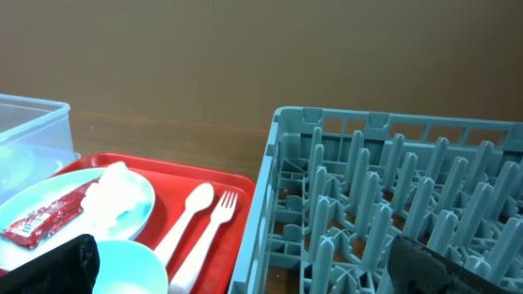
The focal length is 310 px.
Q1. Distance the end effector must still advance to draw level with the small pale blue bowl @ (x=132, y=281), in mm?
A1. 124 mm

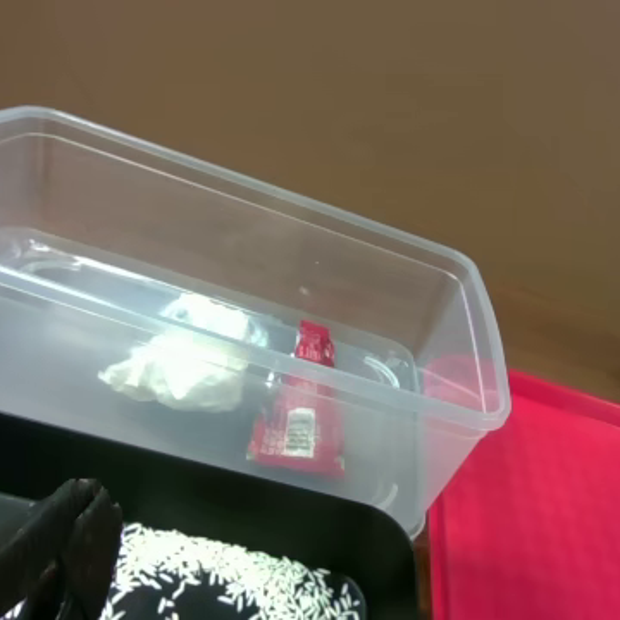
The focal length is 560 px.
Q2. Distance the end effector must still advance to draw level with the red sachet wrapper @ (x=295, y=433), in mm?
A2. 136 mm

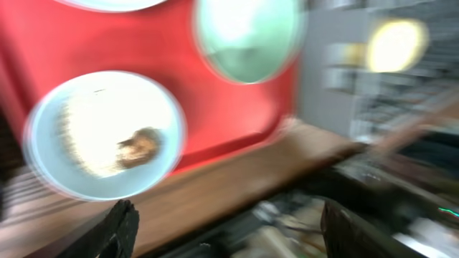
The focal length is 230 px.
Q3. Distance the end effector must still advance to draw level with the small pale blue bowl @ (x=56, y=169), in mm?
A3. 95 mm

